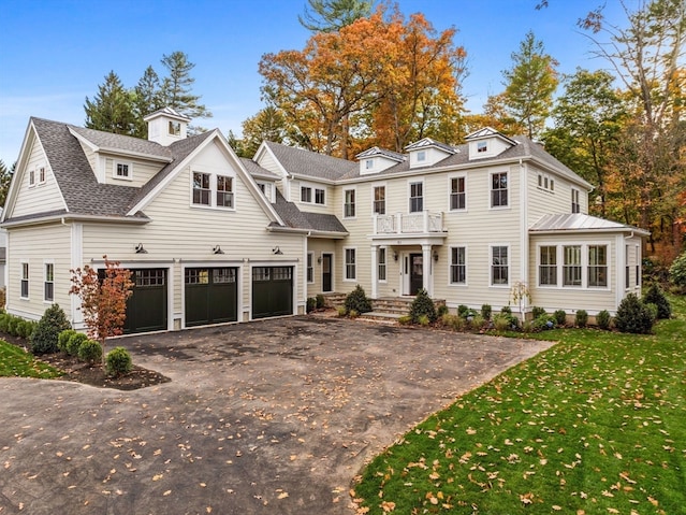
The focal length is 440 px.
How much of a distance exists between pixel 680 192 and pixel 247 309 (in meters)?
23.8

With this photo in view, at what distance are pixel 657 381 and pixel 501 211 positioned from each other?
9.82 metres

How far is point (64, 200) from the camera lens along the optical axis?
44.2ft

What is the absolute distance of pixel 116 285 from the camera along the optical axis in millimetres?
10486

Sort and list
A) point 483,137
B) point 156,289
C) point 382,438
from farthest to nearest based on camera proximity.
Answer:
point 483,137, point 156,289, point 382,438

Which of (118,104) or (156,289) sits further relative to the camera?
(118,104)

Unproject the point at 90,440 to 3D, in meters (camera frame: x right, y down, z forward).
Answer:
(-3.48, 2.52, 6.13)

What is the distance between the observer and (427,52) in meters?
31.4

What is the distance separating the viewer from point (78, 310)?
43.6ft

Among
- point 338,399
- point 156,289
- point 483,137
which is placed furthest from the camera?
point 483,137

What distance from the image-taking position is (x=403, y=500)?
4.59 metres

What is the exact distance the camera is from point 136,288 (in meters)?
14.5

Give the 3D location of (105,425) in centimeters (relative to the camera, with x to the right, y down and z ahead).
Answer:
(-357, 252, 668)

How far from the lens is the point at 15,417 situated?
23.1 feet

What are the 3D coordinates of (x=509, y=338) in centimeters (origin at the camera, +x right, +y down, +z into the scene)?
(535, 259, 1430)

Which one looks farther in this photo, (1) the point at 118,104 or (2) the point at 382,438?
(1) the point at 118,104

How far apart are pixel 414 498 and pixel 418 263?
53.6 feet

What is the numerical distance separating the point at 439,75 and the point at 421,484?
31513 mm

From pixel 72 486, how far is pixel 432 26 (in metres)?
33.3

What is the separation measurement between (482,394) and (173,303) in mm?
11071

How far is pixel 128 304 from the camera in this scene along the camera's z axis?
14219 millimetres

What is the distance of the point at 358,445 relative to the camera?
5961mm

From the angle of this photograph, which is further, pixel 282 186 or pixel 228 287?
pixel 282 186
